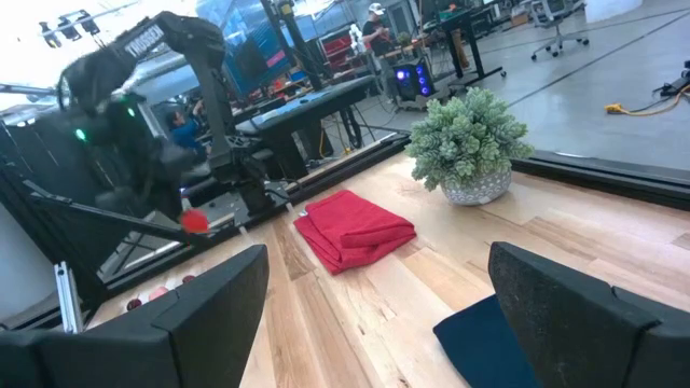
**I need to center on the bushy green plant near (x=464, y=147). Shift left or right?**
right

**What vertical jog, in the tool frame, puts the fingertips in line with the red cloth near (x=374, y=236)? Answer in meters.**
0.16 m down.

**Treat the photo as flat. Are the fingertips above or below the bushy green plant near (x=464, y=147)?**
Below.

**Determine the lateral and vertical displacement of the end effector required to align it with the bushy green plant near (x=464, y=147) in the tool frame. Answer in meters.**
0.12 m right and 0.03 m down.

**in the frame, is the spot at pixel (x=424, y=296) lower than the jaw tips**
Yes.

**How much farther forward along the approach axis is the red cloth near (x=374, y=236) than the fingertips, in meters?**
0.32 m forward.

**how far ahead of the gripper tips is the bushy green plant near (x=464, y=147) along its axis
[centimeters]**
30 cm forward.

